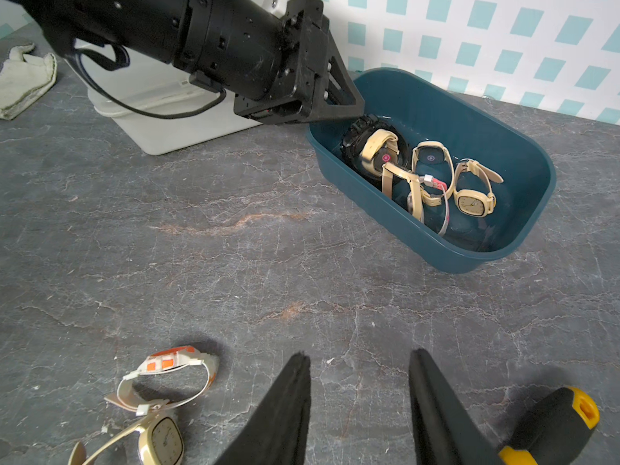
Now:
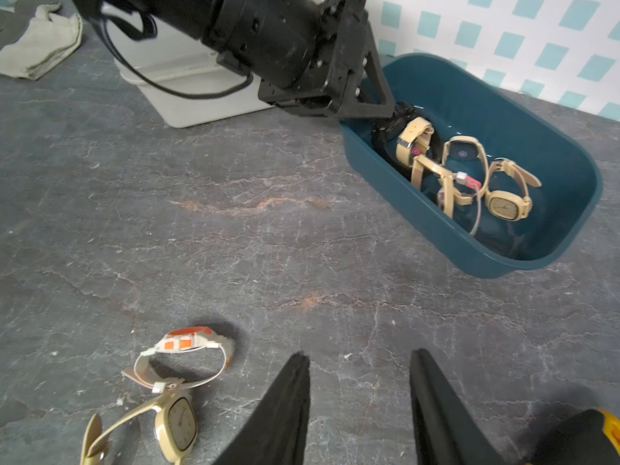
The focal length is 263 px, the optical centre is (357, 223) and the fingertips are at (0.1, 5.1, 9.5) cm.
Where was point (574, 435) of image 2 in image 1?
[545, 413]
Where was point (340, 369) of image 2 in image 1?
[323, 374]
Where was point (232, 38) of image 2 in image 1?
[201, 57]
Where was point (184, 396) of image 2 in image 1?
[169, 416]
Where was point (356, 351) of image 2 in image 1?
[338, 355]
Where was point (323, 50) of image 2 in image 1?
[289, 59]
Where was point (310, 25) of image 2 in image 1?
[274, 37]
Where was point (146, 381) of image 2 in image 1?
[129, 405]
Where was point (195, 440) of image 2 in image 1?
[182, 459]
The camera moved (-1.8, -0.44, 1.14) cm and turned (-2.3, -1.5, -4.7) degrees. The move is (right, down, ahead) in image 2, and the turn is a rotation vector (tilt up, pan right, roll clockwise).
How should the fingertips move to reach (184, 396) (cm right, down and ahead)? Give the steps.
Same point in image 1: (169, 416)
Lens distortion: small
With the camera's turn undone = (169, 416) rotated by (2.3, 1.5, 4.7) degrees = (170, 382)
Disparity in x = 170 − 184 = -14 px
Pixels from centre = 170 − 357 = -187 px
Depth = (focal length × move right − pixels from centre × move ahead) ÷ disparity = (263 × (-1.8) − (-187) × 1.14) ÷ (-14) = (-473.4 − (-213.18)) ÷ (-14) = -260.22 ÷ (-14) = 18.6 cm
Right of the camera ≈ -12.3 cm
Down from the camera ≈ 11.4 cm
Offset = (right, down, depth) − fingertips = (-12.3, 11.4, 18.6) − (0.1, 5.1, 9.5) = (-12.4, 6.3, 9.1) cm
Would closing now pinch that exact spot? no
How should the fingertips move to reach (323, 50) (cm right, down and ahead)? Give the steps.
Same point in image 1: (289, 59)
Lens distortion: small, but non-square pixels can throw off triangulation
Depth by eye ≈ 18.0 cm
Right of the camera ≈ -2.3 cm
Down from the camera ≈ -11.0 cm
Offset = (right, down, depth) − fingertips = (-2.3, -11.0, 18.0) − (0.1, 5.1, 9.5) = (-2.4, -16.1, 8.5) cm
Would closing now pinch that exact spot? no
